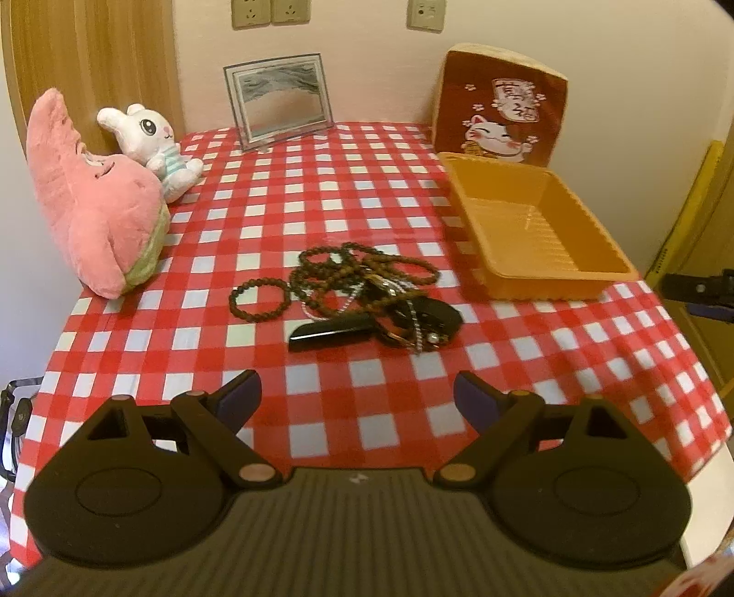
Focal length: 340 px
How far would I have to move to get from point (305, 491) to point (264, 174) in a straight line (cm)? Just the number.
54.3
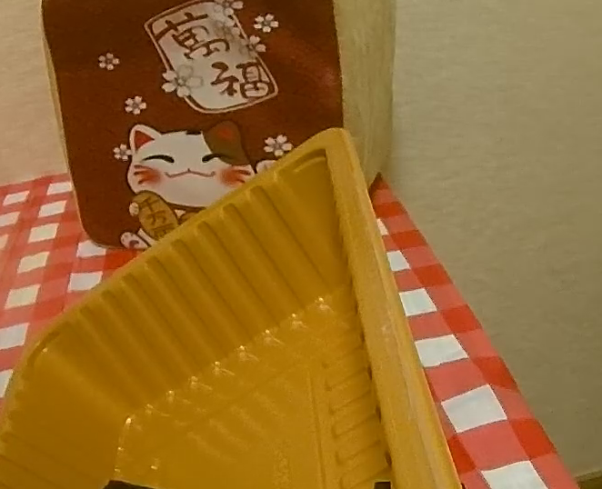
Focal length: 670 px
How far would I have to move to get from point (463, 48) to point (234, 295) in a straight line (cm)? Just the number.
53.7
